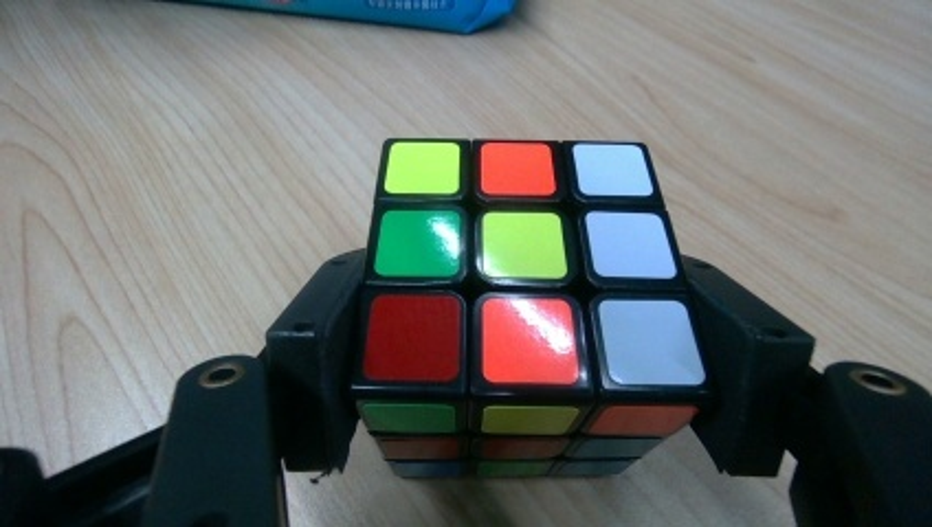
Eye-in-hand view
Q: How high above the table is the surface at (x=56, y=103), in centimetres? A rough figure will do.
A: around 0 cm
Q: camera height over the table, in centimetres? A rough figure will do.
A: around 12 cm
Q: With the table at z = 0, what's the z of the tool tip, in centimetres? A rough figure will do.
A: around 3 cm
